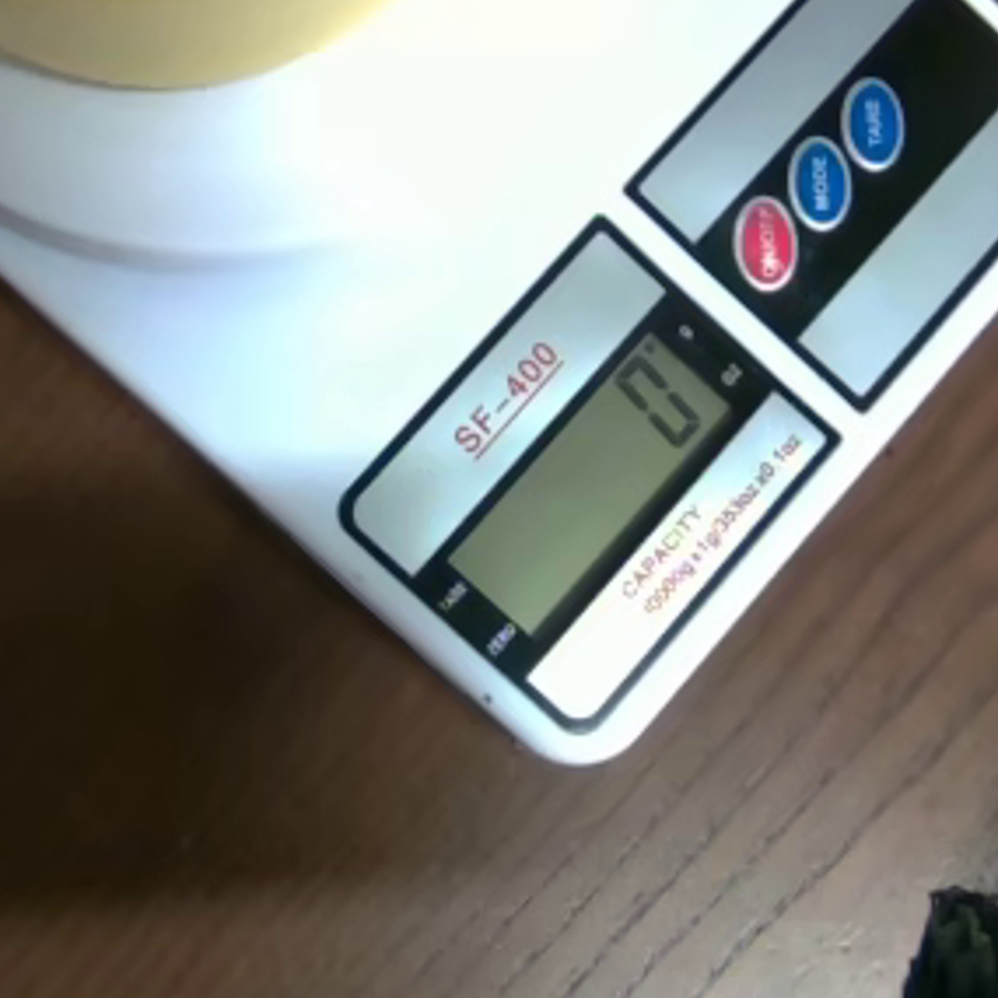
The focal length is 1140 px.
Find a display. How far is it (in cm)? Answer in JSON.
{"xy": [642, 428], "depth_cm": 18.8}
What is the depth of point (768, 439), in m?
0.189
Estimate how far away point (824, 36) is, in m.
0.194
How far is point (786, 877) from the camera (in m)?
0.195
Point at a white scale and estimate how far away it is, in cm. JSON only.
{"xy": [541, 274], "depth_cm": 18.8}
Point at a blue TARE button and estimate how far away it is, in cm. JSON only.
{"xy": [877, 110], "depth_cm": 19.4}
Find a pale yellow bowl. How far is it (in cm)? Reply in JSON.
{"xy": [131, 12], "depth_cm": 13.7}
